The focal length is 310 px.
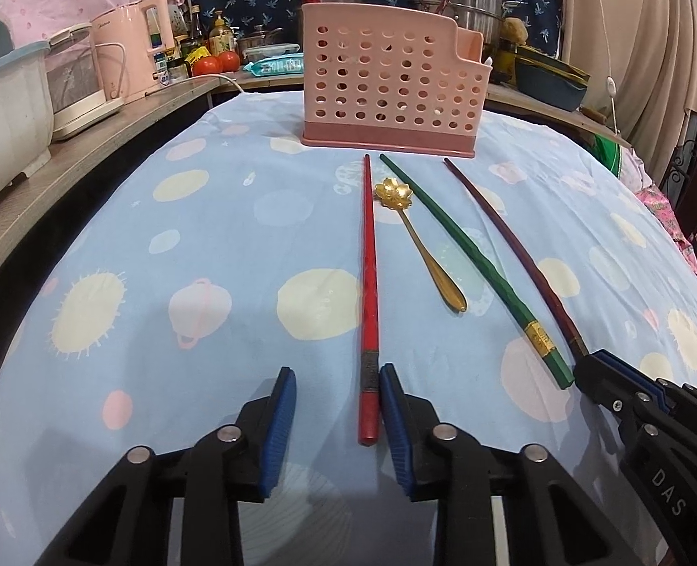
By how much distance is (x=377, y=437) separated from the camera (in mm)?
108

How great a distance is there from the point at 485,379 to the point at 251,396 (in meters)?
0.10

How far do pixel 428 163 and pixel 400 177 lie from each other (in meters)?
0.05

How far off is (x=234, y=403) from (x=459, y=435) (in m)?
0.09

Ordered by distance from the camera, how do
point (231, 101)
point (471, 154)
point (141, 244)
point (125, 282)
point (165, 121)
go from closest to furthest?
1. point (125, 282)
2. point (141, 244)
3. point (471, 154)
4. point (165, 121)
5. point (231, 101)

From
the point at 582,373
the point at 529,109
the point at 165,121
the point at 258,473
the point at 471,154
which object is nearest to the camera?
the point at 258,473

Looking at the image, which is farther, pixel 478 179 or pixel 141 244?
pixel 478 179

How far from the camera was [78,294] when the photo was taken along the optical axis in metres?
0.15

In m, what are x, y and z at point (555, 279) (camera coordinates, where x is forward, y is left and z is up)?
(0.173, -0.137, 0.004)

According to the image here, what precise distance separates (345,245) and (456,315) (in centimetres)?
7.6

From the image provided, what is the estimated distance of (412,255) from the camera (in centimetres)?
18.1

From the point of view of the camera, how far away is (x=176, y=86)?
48.6 cm

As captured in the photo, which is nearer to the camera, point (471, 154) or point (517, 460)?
point (517, 460)

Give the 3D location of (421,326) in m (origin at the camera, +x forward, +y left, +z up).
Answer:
(0.147, -0.035, -0.021)

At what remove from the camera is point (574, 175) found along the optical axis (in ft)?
1.02

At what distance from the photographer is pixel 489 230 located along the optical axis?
203mm

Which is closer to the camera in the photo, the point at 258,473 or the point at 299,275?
the point at 258,473

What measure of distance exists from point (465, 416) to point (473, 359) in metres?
0.03

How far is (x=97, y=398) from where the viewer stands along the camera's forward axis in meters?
0.11

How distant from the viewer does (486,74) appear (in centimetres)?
23.6

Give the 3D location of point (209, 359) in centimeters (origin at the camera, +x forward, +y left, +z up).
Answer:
(12.8, 6.3, -3.4)

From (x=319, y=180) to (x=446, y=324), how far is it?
0.502ft

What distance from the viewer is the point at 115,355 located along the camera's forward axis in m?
0.12
